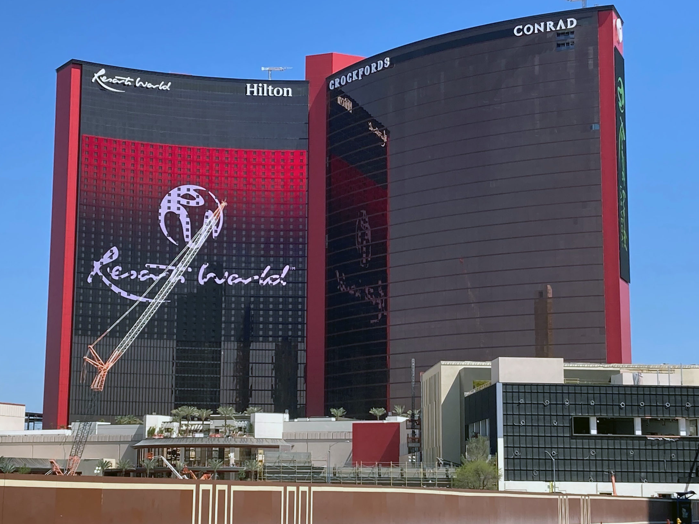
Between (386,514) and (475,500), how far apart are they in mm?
10332

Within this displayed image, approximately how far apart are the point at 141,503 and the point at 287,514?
9179 millimetres

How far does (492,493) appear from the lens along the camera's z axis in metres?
70.0

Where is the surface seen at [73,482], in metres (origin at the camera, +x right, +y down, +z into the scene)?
(-11.95, 9.54, 44.61)

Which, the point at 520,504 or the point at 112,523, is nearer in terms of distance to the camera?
the point at 112,523

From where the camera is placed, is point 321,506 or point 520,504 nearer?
point 321,506

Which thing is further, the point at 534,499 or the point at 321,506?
the point at 534,499

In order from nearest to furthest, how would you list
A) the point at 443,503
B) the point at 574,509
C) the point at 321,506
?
the point at 321,506
the point at 443,503
the point at 574,509

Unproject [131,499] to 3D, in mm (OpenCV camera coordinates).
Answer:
(-9814, 10693, 46457)

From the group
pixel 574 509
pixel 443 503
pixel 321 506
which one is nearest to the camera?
pixel 321 506

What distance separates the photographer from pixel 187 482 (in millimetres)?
48486

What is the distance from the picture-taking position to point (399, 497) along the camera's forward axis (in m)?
61.1

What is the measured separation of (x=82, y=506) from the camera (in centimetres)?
4462

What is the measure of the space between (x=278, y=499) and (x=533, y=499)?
27858 millimetres

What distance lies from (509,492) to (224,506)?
2945cm

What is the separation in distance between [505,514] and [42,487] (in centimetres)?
3733

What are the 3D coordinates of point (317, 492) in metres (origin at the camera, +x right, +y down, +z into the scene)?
(-1.70, 12.34, 55.26)

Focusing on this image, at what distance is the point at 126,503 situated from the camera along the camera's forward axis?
46.3 m

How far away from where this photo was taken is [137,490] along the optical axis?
46.7m

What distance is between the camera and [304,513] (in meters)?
54.2

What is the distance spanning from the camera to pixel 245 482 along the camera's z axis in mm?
52331

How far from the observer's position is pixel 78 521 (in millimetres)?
44340

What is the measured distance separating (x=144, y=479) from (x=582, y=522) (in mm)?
41929
